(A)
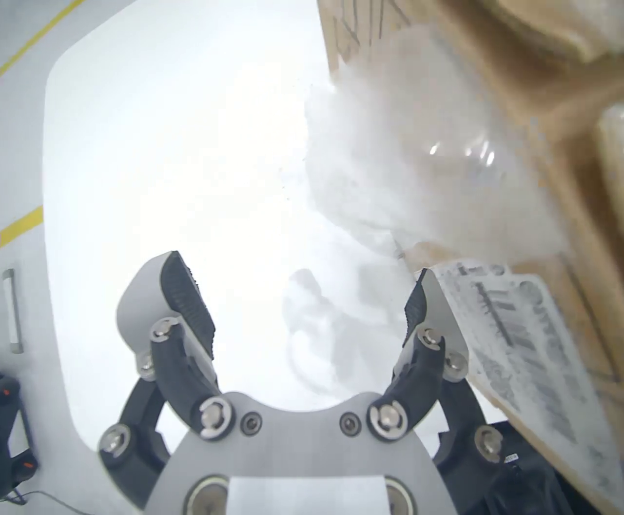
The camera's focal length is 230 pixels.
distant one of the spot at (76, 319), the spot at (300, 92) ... spot at (76, 319)
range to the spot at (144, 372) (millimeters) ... 80
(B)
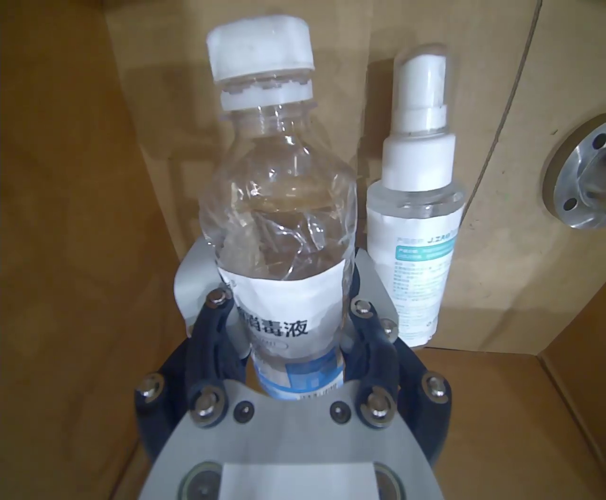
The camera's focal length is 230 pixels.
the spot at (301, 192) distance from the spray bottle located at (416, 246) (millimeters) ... 56
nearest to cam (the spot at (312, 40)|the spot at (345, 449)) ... spot at (345, 449)
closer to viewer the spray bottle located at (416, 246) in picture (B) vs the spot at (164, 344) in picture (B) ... spray bottle located at (416, 246) in picture (B)
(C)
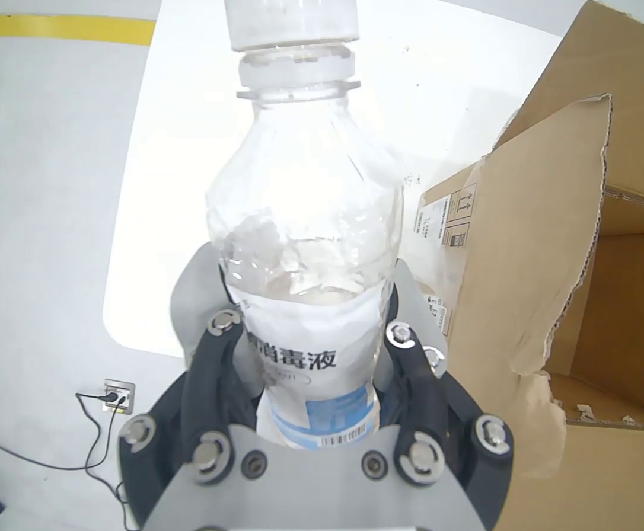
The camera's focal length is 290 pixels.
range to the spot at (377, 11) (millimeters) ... 400
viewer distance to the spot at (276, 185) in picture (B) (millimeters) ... 70
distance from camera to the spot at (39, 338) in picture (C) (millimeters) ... 949
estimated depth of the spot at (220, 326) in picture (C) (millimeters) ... 91
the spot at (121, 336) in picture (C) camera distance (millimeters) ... 398
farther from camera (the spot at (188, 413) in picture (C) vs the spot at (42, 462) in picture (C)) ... spot at (42, 462) in picture (C)
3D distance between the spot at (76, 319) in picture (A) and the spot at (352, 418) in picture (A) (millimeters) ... 365
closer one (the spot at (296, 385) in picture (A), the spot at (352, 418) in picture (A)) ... spot at (352, 418) in picture (A)
